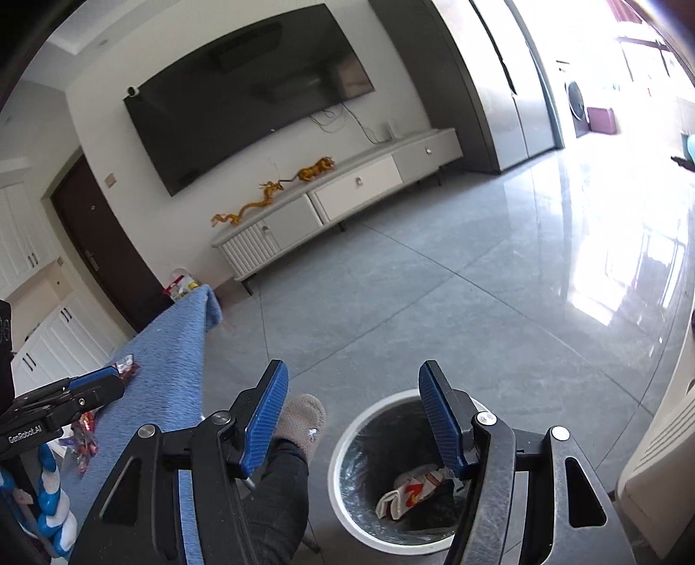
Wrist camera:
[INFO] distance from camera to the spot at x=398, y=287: 1.030 m
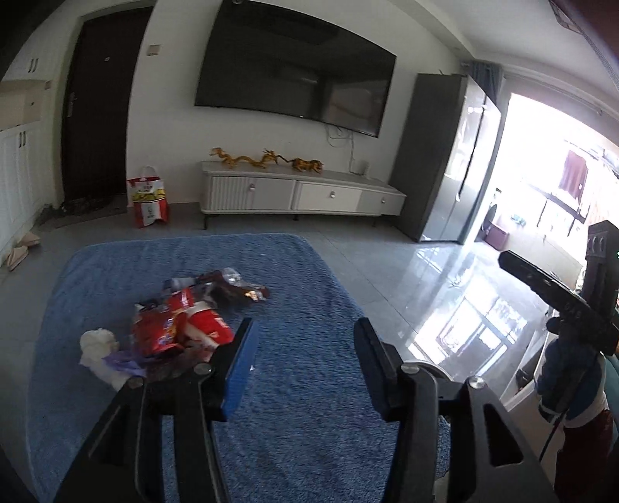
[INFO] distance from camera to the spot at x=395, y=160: 2.179 m
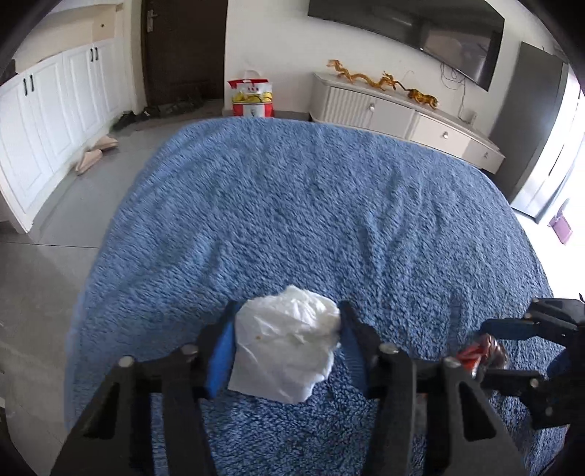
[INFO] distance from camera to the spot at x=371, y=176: 0.232 m
